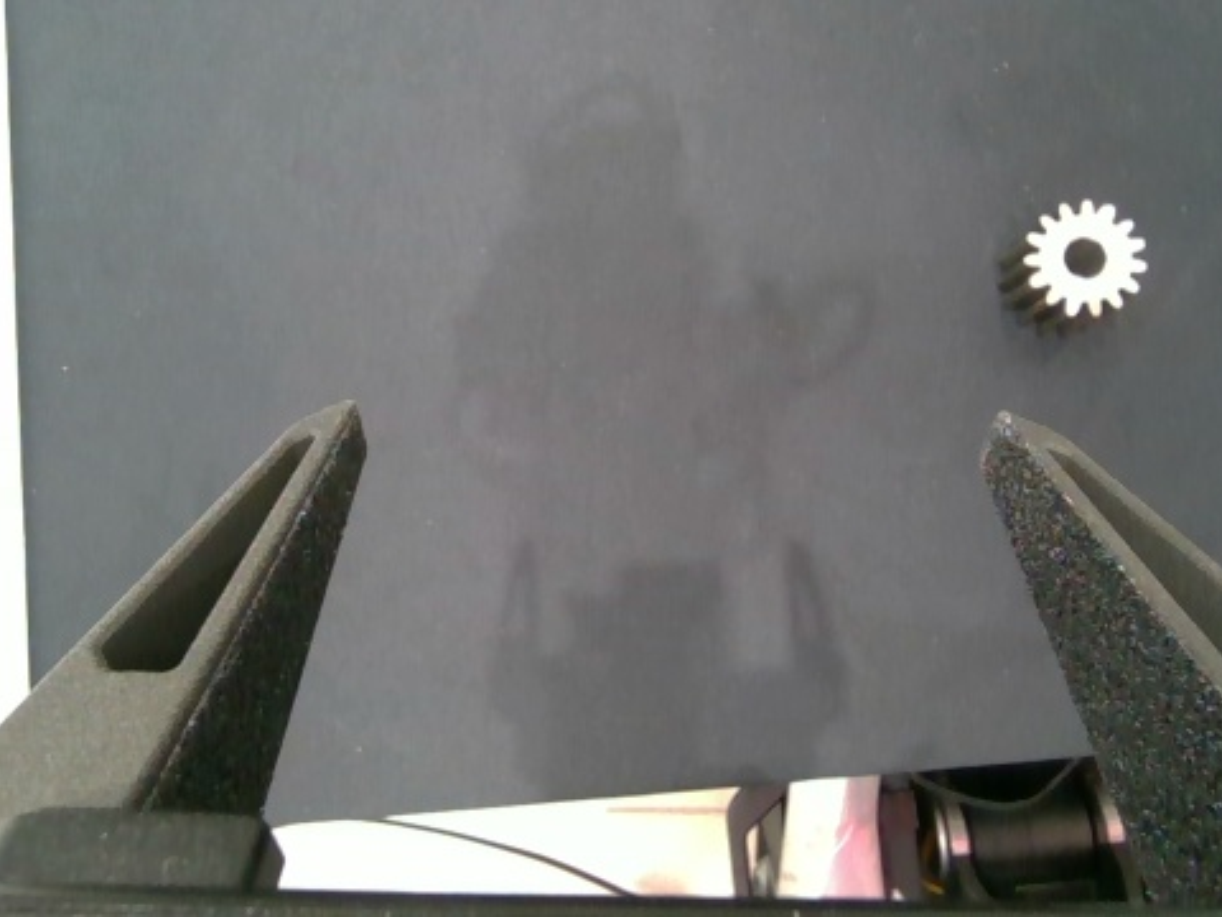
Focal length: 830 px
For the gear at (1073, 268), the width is 4.0 centimeters.
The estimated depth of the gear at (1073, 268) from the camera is 30.8 centimeters.
